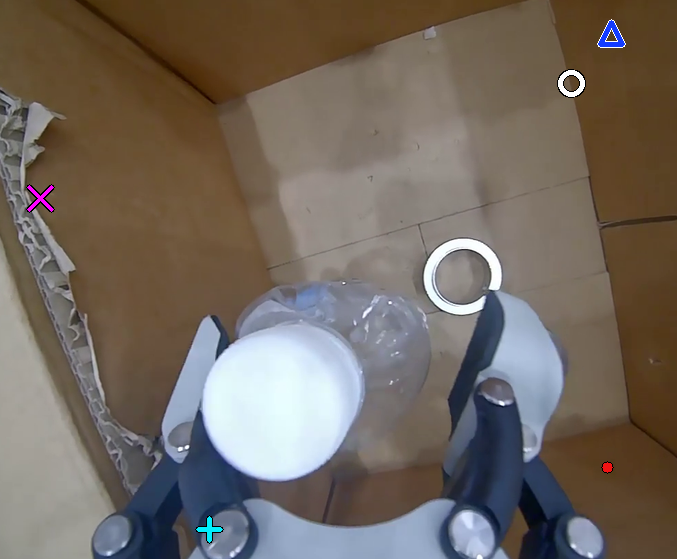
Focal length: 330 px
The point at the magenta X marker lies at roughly 96 millimetres from the camera.
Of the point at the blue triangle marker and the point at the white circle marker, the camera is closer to the point at the blue triangle marker.
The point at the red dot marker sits 191 millimetres from the camera.
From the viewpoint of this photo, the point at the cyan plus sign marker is 59 millimetres away.
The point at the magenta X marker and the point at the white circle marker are 279 millimetres apart.
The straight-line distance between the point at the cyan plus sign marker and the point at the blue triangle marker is 262 millimetres.
